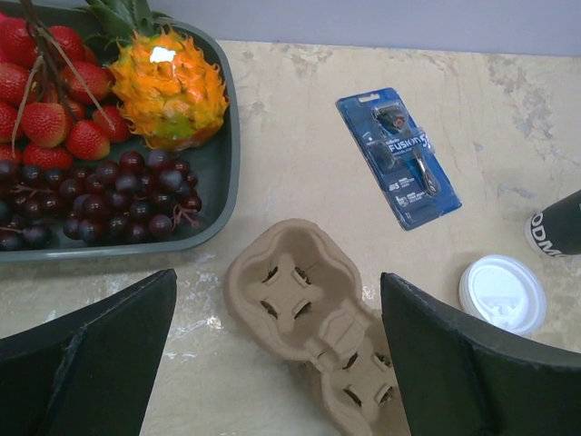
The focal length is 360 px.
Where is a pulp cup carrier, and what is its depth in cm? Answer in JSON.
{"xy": [309, 309], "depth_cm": 33.2}
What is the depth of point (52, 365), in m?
0.071
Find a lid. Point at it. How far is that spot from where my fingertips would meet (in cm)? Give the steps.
Where the fingertips would meet: at (276, 279), depth: about 14.8 cm
Lid: at (502, 293), depth: about 41.6 cm
Forward = object depth - fingertip depth = 41.6 - 14.8 = 26.8 cm
Right of the fingertips: about 25.3 cm
Down from the fingertips: about 6.2 cm
Distance = sqrt(forward^2 + right^2 + down^2) = sqrt(26.8^2 + 25.3^2 + 6.2^2) = 37.4 cm
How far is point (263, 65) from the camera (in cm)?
46.7
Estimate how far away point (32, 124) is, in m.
0.292
